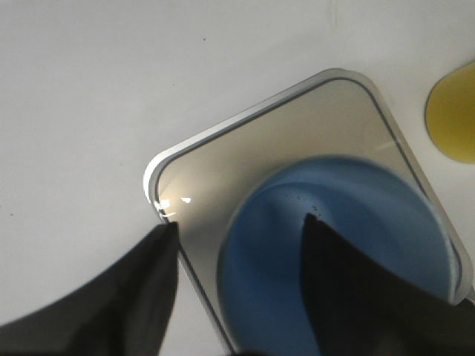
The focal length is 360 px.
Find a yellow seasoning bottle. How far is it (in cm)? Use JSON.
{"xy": [450, 101], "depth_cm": 22.0}
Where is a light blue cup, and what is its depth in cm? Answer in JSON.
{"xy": [383, 215], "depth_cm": 18.7}
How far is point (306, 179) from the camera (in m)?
0.19
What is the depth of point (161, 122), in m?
0.23
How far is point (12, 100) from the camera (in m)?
0.23
